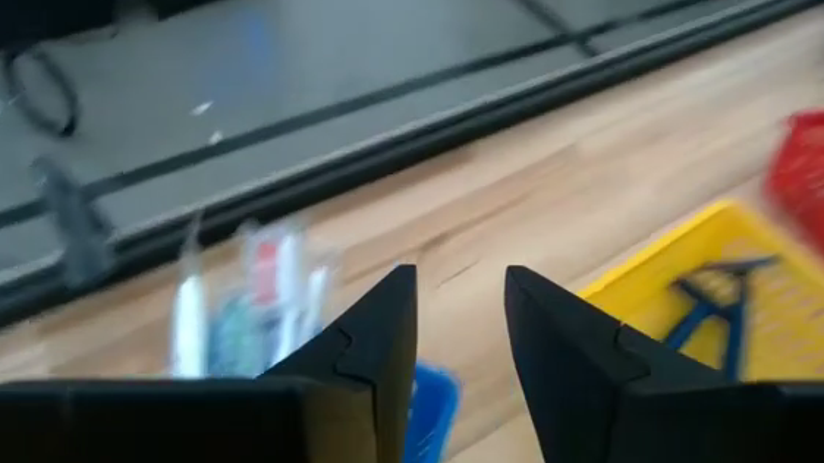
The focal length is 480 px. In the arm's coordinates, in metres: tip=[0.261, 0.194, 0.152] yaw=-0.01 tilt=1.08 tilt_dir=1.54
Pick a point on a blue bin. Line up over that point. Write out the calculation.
Blue bin: pixel (434, 402)
Going straight down, the gripper lands at: (433, 434)
Offset right in the picture ≈ 0.001 m
Offset up in the picture ≈ 0.013 m
Picture right, in the arm's axes = (cos(yaw), sin(yaw)) = (cos(-0.01), sin(-0.01)) = (1.000, -0.010)
Picture up, in the arm's axes = (-sin(yaw), cos(yaw)) = (0.010, 1.000)
Move = offset right × picture right + offset up × picture up = 0.001 × (1.000, -0.010) + 0.013 × (0.010, 1.000) = (0.001, 0.013) m
New position = tip + move = (0.261, 0.194) + (0.001, 0.013) = (0.262, 0.207) m
Length of the move = √(0.001² + 0.013²) = 0.013 m
Lined up to begin with (within 0.02 m)? 0.013 < 0.02, so yes
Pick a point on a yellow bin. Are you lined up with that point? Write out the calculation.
Yellow bin: pixel (815, 330)
Going straight down, the gripper lands at: (433, 434)
Offset right in the picture ≈ 0.203 m
Offset up in the picture ≈ 0.058 m
Picture right, in the arm's axes = (cos(yaw), sin(yaw)) = (cos(-0.01), sin(-0.01)) = (1.000, -0.010)
Picture up, in the arm's axes = (-sin(yaw), cos(yaw)) = (0.010, 1.000)
Move = offset right × picture right + offset up × picture up = 0.203 × (1.000, -0.010) + 0.058 × (0.010, 1.000) = (0.204, 0.056) m
New position = tip + move = (0.261, 0.194) + (0.204, 0.056) = (0.465, 0.250) m
Length of the move = √(0.204² + 0.056²) = 0.212 m
Lined up (within 0.02 m)? 0.212 ≥ 0.02, so no
